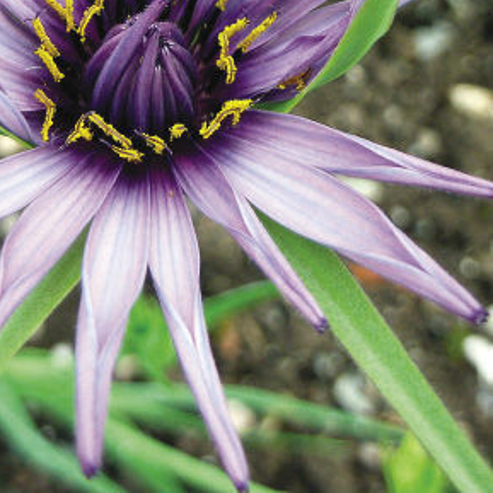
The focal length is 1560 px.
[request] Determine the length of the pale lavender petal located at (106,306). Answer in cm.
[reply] 2.0
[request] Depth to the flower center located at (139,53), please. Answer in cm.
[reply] 11.2
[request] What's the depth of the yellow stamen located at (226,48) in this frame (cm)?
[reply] 11.7
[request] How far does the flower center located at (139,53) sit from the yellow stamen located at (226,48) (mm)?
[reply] 8
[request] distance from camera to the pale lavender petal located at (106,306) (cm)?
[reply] 10.0
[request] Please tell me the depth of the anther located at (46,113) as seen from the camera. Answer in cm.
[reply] 11.5
